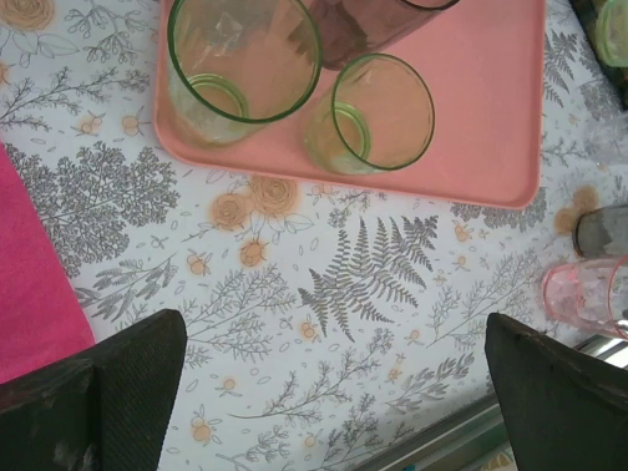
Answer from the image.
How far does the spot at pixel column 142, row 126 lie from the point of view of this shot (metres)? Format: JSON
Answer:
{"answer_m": 0.380}
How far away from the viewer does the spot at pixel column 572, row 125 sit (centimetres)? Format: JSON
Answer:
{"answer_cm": 54.4}
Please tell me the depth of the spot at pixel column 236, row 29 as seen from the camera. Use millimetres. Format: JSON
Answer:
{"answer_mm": 314}
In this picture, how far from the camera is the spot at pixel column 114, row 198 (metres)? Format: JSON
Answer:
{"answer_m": 0.369}
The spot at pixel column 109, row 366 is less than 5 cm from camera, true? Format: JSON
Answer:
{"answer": false}
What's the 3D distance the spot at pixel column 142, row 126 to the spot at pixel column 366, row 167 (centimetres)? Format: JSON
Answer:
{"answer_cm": 17.5}
